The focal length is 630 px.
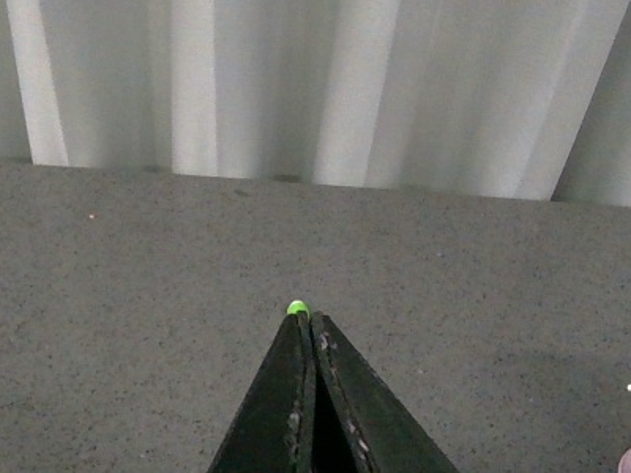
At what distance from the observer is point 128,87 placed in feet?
1.98

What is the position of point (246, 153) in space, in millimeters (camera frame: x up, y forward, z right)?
(82, 619, -69)

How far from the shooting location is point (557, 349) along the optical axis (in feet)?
1.62

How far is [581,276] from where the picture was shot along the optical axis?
570mm

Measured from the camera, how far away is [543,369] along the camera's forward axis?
0.47 metres

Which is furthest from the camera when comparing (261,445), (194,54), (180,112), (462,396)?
(180,112)

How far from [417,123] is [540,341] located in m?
0.24

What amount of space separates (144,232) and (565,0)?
1.329 ft

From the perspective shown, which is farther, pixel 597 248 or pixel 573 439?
pixel 597 248

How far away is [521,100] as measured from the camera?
1.980ft

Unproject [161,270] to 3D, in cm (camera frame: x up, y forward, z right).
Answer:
(-2.8, 50.5, -12.6)

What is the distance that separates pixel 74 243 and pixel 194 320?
13.8 cm

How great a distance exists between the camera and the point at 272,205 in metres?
0.60

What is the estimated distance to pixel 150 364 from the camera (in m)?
0.42

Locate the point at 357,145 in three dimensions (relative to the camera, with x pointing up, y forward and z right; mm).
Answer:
(87, 608, 39)

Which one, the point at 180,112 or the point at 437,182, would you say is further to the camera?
the point at 437,182

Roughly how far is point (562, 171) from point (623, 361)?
255 millimetres

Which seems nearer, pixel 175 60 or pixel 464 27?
pixel 175 60

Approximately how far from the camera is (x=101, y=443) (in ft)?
1.22

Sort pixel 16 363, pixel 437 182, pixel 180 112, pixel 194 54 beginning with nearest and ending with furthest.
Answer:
pixel 16 363 < pixel 194 54 < pixel 180 112 < pixel 437 182

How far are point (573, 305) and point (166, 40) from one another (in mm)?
415

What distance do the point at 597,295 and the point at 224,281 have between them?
307mm

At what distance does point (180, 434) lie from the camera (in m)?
0.38
